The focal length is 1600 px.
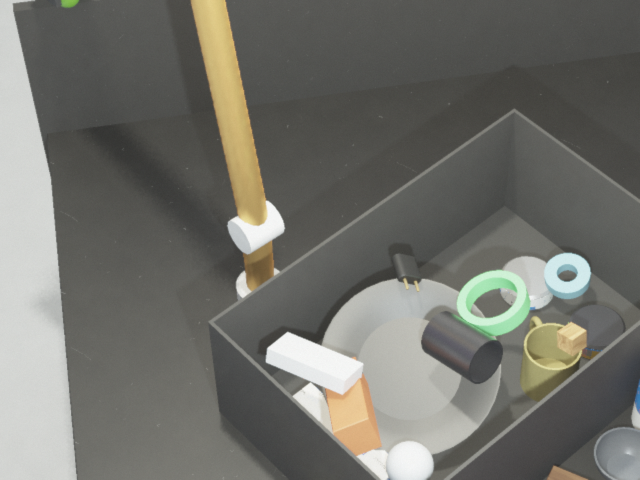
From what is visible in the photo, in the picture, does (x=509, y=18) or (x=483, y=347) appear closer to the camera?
(x=483, y=347)

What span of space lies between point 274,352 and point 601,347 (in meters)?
0.51

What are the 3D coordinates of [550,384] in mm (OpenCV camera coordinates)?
(333, 209, 2313)

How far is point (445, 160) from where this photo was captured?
237.4cm

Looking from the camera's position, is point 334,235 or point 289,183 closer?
point 334,235

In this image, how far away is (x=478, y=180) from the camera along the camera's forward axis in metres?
2.48

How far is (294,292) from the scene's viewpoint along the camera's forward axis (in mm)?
2295

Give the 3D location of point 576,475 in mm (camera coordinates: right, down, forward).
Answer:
(356, 327, 2224)

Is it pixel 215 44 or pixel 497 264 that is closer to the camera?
pixel 215 44

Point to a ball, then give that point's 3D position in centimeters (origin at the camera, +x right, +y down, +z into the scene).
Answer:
(409,462), at (12.2, 30.3, 218.5)

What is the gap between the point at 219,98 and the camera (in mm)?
2182

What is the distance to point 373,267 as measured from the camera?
2.42 meters

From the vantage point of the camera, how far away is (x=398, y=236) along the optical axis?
2412 millimetres

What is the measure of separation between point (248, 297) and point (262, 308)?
50 mm

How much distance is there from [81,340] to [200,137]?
453 millimetres

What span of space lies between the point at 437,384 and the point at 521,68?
29.11 inches

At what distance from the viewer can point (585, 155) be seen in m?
2.67

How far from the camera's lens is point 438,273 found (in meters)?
2.51
